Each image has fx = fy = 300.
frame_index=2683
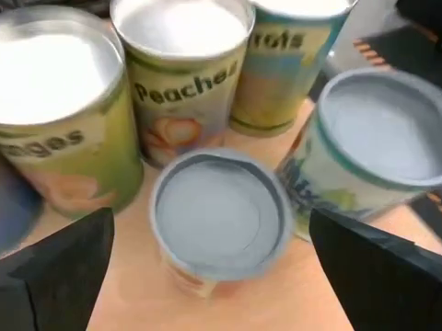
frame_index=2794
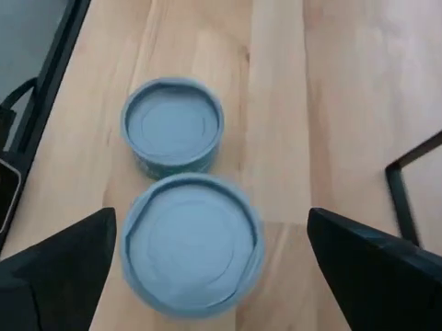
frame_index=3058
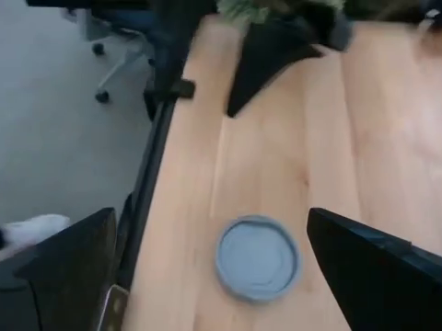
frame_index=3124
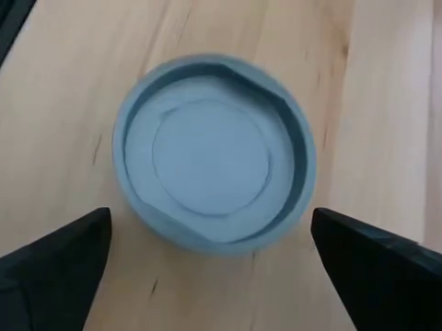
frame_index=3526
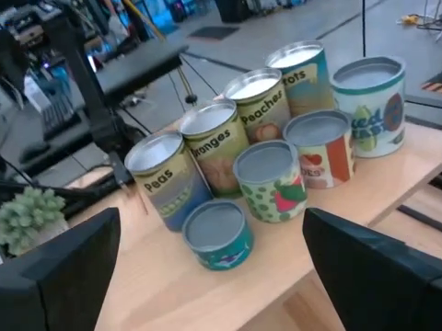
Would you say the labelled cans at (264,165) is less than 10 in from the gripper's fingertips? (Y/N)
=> Y
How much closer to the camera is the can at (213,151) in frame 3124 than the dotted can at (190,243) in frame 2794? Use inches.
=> 1.5 in
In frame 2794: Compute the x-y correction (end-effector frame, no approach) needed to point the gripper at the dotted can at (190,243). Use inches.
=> left: 0.4 in and down: 1.0 in
